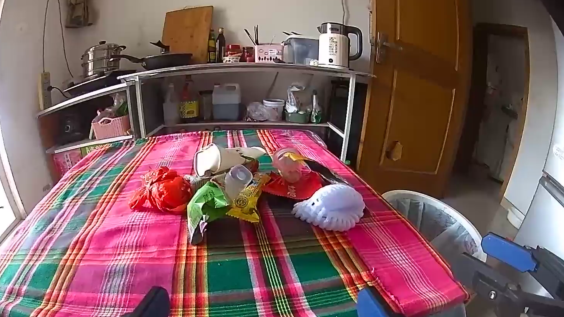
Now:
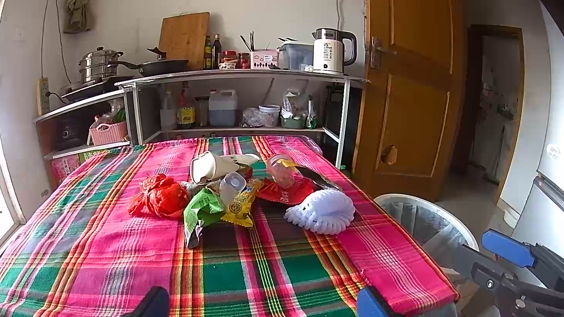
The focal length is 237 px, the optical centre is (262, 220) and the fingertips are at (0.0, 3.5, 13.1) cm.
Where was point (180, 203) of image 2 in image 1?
[183, 196]
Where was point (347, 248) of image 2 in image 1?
[357, 245]
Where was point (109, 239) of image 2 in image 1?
[109, 234]
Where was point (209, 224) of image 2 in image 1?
[213, 219]
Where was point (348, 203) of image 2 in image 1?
[358, 198]
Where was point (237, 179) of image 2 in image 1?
[243, 172]
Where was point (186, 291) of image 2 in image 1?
[189, 290]
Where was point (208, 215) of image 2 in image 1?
[213, 210]
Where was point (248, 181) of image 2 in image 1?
[254, 174]
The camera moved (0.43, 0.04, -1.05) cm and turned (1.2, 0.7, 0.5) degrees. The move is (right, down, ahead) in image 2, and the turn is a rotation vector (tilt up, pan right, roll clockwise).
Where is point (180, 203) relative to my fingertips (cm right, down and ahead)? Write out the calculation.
In image 1: (183, 196)
Lens distortion: small
With the camera's turn undone = (183, 196) rotated by (-1.2, -0.7, -0.5) degrees = (180, 202)
Parallax in y = 202 − 203 = -1 px, too small to triangulate
Estimated depth ≈ 25.3 cm
Right of the camera ≈ -9.1 cm
Down from the camera ≈ -2.0 cm
From the fingertips = (right, down, depth) − fingertips = (-9.1, -2.0, 25.3) − (0.0, 3.5, 13.1) = (-9.1, -5.5, 12.2) cm
Between the fingers? no
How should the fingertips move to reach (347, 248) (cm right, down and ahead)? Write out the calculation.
In image 1: (357, 245)
Lens distortion: small
With the camera's turn undone = (357, 245) rotated by (-1.2, -0.7, -0.5) degrees = (354, 249)
Parallax in x = 354 − 347 = 7 px, too small to triangulate
Estimated depth ≈ 24.4 cm
Right of the camera ≈ 9.3 cm
Down from the camera ≈ 3.0 cm
From the fingertips = (right, down, depth) − fingertips = (9.3, 3.0, 24.4) − (0.0, 3.5, 13.1) = (9.3, -0.5, 11.3) cm
Between the fingers? no
